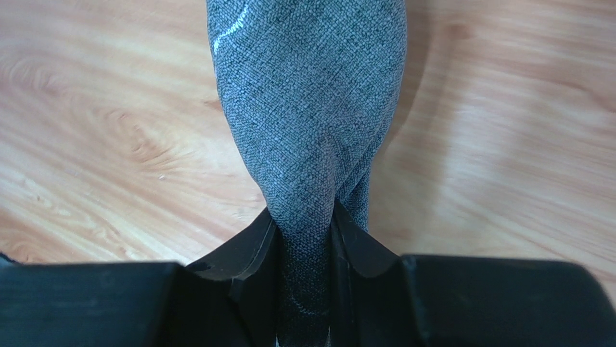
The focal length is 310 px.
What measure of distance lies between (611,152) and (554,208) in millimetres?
27

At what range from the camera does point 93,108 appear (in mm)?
197

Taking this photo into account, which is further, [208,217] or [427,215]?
[208,217]

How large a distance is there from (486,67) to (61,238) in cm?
31.0

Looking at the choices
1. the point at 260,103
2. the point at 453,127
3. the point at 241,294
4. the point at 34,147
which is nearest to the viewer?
the point at 241,294

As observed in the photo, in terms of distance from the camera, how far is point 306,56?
9.9 cm

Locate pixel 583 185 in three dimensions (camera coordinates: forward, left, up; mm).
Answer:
(119, -108, -5)

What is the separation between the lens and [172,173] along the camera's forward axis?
7.43 inches

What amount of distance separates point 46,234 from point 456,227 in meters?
0.305

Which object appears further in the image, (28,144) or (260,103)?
(28,144)

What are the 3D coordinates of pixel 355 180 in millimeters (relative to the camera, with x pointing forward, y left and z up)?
(125, -21, -3)

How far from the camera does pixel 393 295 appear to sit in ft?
0.142

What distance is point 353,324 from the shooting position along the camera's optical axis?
6.4cm

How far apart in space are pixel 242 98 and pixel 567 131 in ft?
0.396

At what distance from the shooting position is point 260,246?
9.0 cm

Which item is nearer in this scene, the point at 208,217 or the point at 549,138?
the point at 549,138

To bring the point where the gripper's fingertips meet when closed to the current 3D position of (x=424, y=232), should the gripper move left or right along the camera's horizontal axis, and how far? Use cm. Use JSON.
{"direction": "right", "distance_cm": 5.7}

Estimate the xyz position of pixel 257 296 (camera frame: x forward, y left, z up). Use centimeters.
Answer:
(7.9, 1.2, -3.1)

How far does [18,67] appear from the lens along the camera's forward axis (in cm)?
21.1

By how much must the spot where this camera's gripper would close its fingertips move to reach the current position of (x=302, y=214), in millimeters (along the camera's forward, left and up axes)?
(-42, 0, 3)

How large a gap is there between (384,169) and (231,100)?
7.6cm

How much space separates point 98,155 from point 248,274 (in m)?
0.190

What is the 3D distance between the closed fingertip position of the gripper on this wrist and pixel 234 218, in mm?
52

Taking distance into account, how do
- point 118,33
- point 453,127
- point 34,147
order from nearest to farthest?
point 453,127, point 118,33, point 34,147

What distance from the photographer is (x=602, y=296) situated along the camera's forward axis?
0.032 m

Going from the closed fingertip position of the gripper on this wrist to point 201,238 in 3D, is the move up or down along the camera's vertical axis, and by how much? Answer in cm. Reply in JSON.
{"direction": "down", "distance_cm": 2.4}

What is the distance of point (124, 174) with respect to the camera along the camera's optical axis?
8.00 inches
